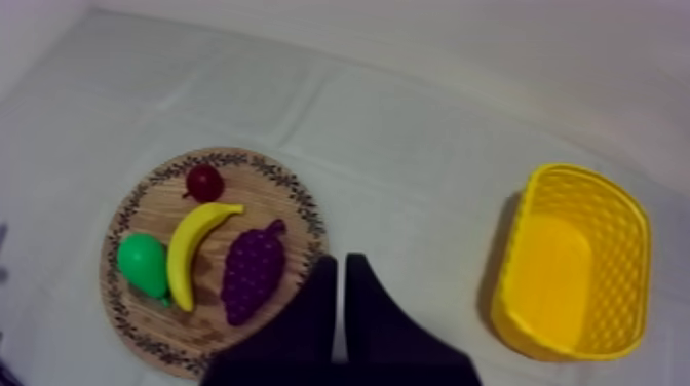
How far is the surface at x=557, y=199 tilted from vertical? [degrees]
7
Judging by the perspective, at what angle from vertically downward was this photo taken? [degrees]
28
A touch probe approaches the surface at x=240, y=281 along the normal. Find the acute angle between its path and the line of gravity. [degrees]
12
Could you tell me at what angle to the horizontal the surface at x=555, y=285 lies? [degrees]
2
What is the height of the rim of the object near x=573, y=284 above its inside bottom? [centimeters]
10.6
